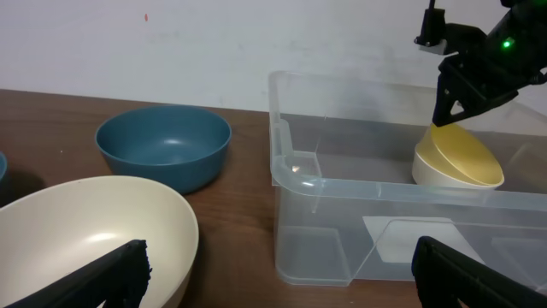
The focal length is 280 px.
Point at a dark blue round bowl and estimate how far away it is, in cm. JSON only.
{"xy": [162, 142], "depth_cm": 43.2}
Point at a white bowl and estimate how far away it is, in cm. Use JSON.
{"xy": [77, 219], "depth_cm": 27.1}
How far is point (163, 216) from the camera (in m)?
0.28
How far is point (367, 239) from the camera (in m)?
0.22
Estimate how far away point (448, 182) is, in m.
0.35
